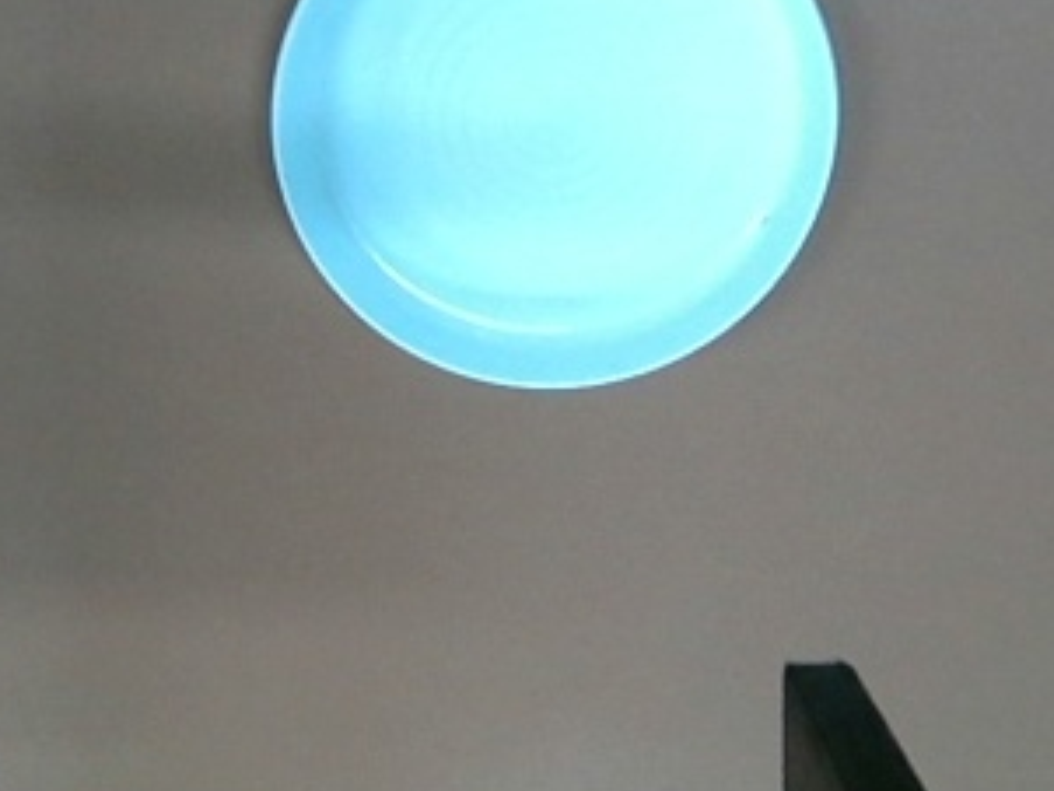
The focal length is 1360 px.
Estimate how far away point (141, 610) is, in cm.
52.5
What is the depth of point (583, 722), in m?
0.538
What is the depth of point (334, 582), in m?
0.520
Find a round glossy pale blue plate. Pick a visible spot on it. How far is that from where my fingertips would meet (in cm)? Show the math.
Where the fingertips would meet: at (385, 691), depth ≈ 16.4 cm
Round glossy pale blue plate: at (555, 89), depth ≈ 45.9 cm
Forward = object depth - fingertip depth = 45.9 - 16.4 = 29.5 cm
Right of the fingertips ≈ 3.8 cm
Down from the fingertips ≈ -9.7 cm
Straight-line distance = √(forward² + right² + down²) = √(29.5² + 3.8² + (-9.7)²) = 31.3 cm
